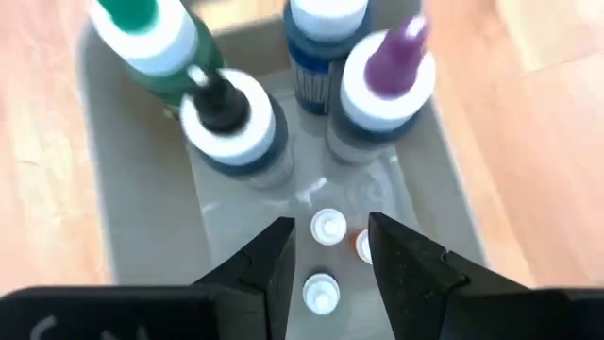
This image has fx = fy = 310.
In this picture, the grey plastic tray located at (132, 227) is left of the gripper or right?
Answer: Measured against the claw, the grey plastic tray located at (132, 227) lies left.
